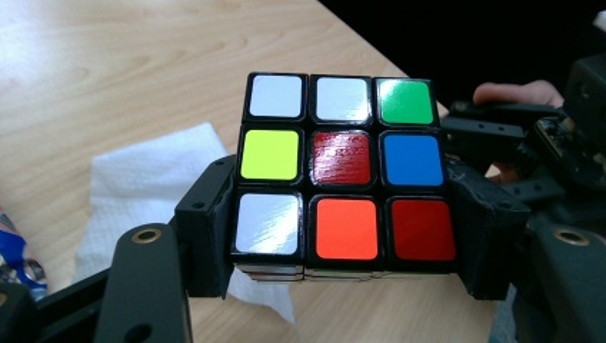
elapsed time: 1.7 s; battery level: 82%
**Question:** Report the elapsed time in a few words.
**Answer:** 1.7 seconds

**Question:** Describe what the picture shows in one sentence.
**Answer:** A black gripper holds a scrambled puzzle cube with colorful stickers above a light wooden table with a white sheet on it.

**Question:** If I'm looking through this camera, how far away is pixel (55, 52)? A rough figure will do.
**Answer:** 229 mm

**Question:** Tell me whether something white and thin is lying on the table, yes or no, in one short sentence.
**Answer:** Yes, a white sheet that looks like a napkin is lying on the table.

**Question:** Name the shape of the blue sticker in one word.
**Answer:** Square

